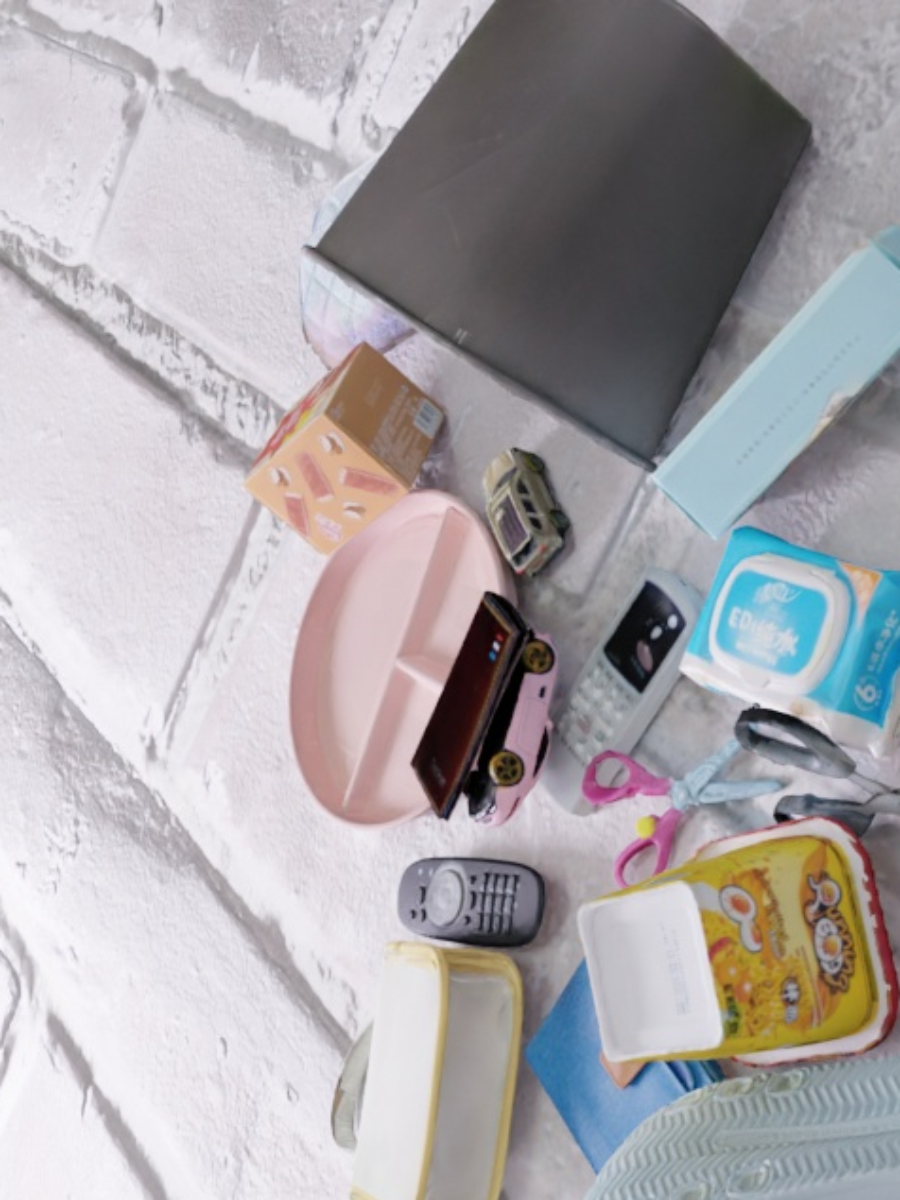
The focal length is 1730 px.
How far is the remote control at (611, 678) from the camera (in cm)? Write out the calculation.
Edge pixels: (687, 583), (551, 800)
Actual size across the view ≈ 14.8 cm
Size in pixels = sqrt((687 - 551)^2 + (800 - 583)^2) = 256 px
Distance from the camera = focal length * actual size / size in pixels = 1730 * 14.8 / 256 = 100.0 cm
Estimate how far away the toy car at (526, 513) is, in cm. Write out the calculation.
Edge pixels: (499, 453), (548, 567)
Actual size across the view ≈ 7.7 cm
Size in pixels = sqrt((548 - 499)^2 + (567 - 453)^2) = 124 px
Distance from the camera = focal length * actual size / size in pixels = 1730 * 7.7 / 124 = 107.4 cm
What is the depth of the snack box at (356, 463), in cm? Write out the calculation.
Edge pixels: (411, 381), (280, 520)
Actual size across the view ≈ 12.8 cm
Size in pixels = sqrt((411 - 280)^2 + (520 - 381)^2) = 191 px
Distance from the camera = focal length * actual size / size in pixels = 1730 * 12.8 / 191 = 115.9 cm
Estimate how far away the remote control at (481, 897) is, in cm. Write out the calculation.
Edge pixels: (397, 893), (545, 909)
Actual size across the view ≈ 9.0 cm
Size in pixels = sqrt((545 - 397)^2 + (909 - 893)^2) = 149 px
Distance from the camera = focal length * actual size / size in pixels = 1730 * 9.0 / 149 = 104.5 cm
